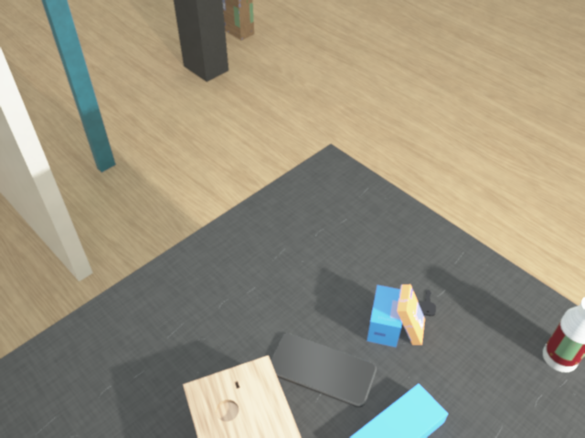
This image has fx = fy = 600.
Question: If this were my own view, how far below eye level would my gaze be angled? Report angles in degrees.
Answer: 48 degrees.

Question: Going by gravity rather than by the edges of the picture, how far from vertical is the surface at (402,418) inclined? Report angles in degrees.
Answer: 90 degrees.

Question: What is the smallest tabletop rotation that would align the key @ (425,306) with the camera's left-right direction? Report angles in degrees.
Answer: 79 degrees.

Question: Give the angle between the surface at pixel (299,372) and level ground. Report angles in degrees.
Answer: 0 degrees.

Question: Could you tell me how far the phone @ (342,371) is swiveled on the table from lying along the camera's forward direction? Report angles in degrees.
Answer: 68 degrees.

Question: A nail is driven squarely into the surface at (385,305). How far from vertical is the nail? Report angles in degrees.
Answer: 0 degrees.

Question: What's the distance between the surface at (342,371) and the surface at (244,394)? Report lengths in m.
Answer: 0.16 m.

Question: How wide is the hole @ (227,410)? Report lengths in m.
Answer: 0.03 m.

